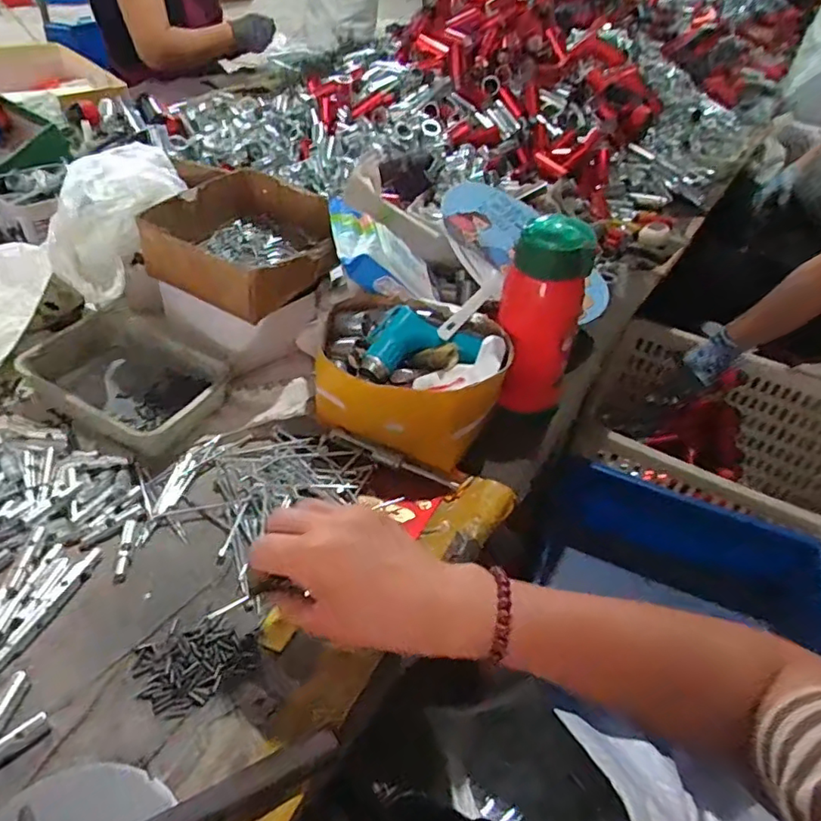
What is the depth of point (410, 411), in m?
0.536
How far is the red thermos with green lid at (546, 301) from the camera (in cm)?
59.2
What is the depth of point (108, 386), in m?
0.568
